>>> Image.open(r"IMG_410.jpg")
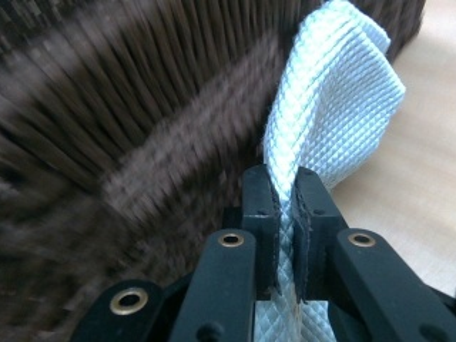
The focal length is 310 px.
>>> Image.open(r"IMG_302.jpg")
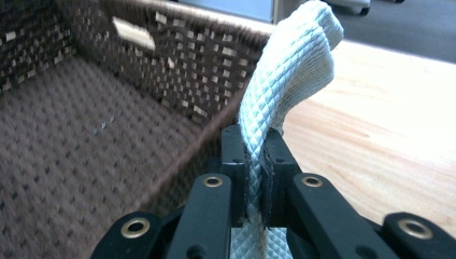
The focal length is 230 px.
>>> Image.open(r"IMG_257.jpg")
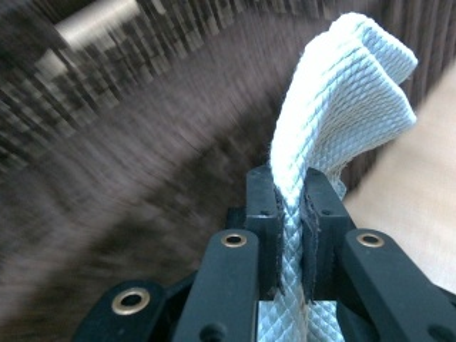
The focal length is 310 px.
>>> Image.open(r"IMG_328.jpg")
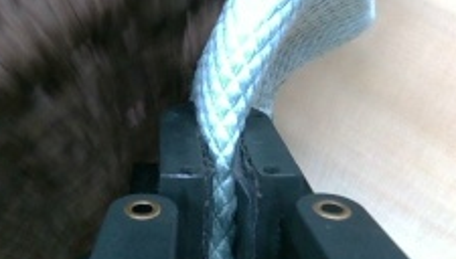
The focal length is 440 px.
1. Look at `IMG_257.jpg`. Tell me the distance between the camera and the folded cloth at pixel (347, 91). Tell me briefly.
Roughly 9.3cm from the viewpoint.
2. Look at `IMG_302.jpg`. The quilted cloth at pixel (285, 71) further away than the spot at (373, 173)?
no
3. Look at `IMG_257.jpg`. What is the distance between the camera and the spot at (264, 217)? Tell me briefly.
Close to 7.4cm.
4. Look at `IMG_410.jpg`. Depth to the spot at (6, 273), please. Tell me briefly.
Somewhere near 8.5cm.
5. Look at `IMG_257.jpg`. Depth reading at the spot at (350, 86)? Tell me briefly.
The camera is 9.2cm from the spot at (350, 86).
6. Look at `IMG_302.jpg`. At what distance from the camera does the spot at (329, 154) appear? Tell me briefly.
Around 23.9cm.
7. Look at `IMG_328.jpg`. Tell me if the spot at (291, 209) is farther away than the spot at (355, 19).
no
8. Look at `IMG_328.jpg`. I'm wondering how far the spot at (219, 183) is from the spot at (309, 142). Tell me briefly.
Around 10.5cm, point to point.
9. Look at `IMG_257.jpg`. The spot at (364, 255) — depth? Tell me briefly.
About 6.1cm from the camera.
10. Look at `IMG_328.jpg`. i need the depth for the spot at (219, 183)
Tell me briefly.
Its depth is about 9.2cm.
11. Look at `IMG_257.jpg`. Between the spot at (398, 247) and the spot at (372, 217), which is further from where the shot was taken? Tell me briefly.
Looks like the spot at (372, 217).
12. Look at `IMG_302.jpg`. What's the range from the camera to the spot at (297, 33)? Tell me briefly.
Somewhere near 8.9cm.
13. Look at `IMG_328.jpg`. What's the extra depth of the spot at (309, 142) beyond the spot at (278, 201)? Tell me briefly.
11.1cm more distance.
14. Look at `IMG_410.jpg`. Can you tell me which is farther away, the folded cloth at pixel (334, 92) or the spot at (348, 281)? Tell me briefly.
The folded cloth at pixel (334, 92) is deeper.
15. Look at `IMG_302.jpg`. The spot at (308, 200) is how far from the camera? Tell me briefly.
It's about 6.1cm away.
